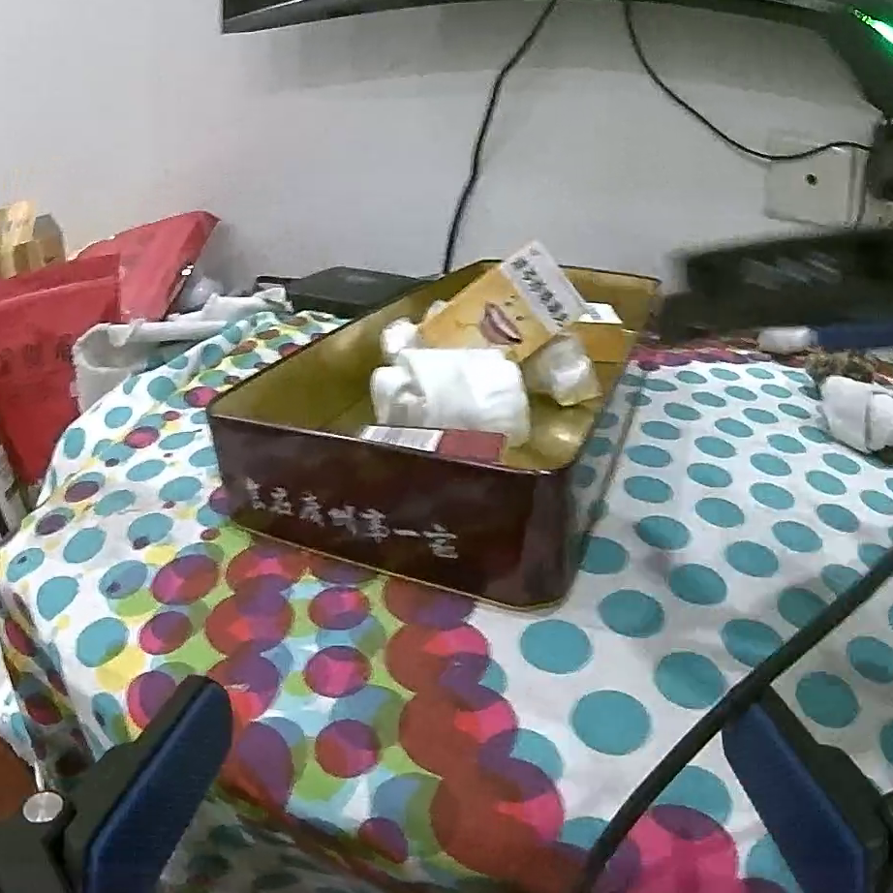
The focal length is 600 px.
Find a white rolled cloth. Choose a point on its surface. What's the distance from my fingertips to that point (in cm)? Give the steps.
Where the fingertips would meet: pixel (473, 657), depth: about 13.1 cm
White rolled cloth: pixel (450, 395), depth: about 25.8 cm
Ahead = object depth - fingertip depth = 25.8 - 13.1 = 12.7 cm
Right of the fingertips: about -1.0 cm
Down from the fingertips: about -8.1 cm
Total distance = sqrt(ahead^2 + right^2 + down^2) = sqrt(12.7^2 + (-1.0)^2 + (-8.1)^2) = 15.1 cm
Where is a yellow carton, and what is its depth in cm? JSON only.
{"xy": [506, 312], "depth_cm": 31.7}
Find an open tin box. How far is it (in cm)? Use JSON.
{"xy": [427, 511], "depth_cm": 20.3}
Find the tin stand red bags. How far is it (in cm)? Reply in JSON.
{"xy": [39, 327], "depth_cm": 38.5}
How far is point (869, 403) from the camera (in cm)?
30.6
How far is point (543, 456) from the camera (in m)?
0.294
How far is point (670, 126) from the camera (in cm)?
45.0
